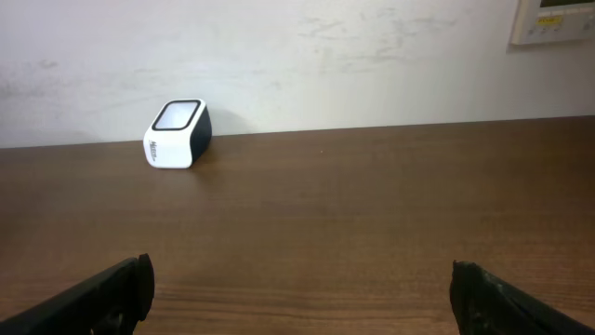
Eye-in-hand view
> camera to the spot at pixel <200, 116> distance pls
21.5 in
> Identify whichever of the spot at pixel <514, 114> and the spot at pixel <388, 274> lies farther from the camera.
The spot at pixel <514, 114>
> I'm wondering how far the spot at pixel <514, 114> is from the spot at pixel <377, 225>.
16.5 in
